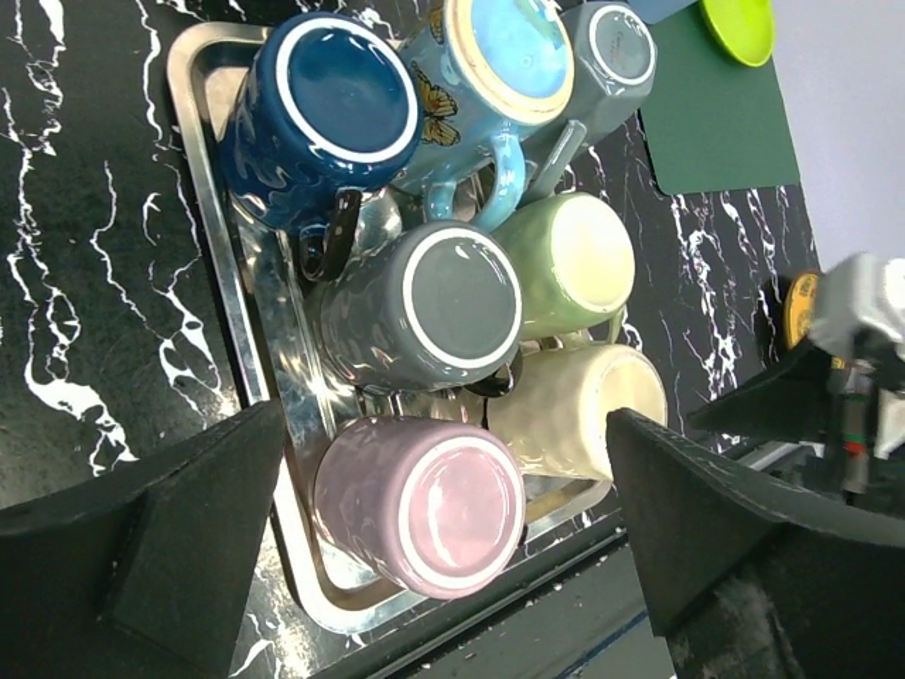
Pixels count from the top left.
Input: Does the dark grey mug at (422, 310) measure wider than 1 inch across?
[A] Yes
[B] No
Output: A
Input: Along whichever side is longest, how long is the dark grey mug at (422, 310)?
[A] 2.4 inches
[B] 17.0 inches
[C] 4.6 inches
[D] 8.8 inches
Output: C
Input: Which is the more distant of the metal tray and the dark grey mug at (422, 310)?
[A] the dark grey mug
[B] the metal tray
Output: B
Input: Distance, the green mug at (567, 244) to the metal tray at (341, 593)?
[A] 16.2 inches
[B] 9.3 inches
Output: B
